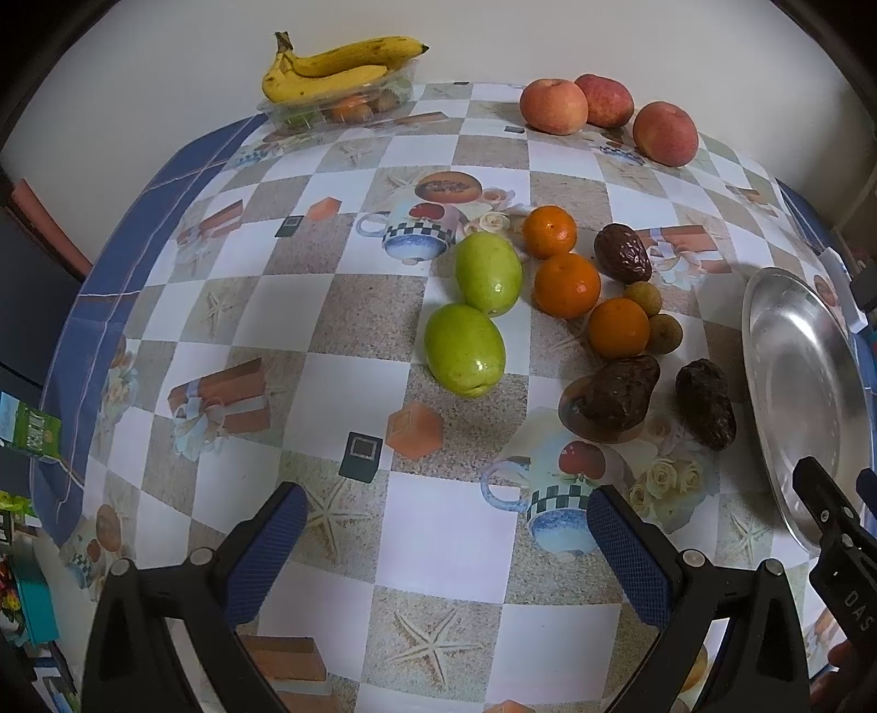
Prompt: Hey, how wide's the green fruit near column 464, row 345?
Response: Just about 3.7 centimeters.

Prompt: Please determine how far apart the dark brown fruit near column 701, row 384 and the green fruit near column 464, row 345 are.
Response: That's roughly 13.4 centimeters.

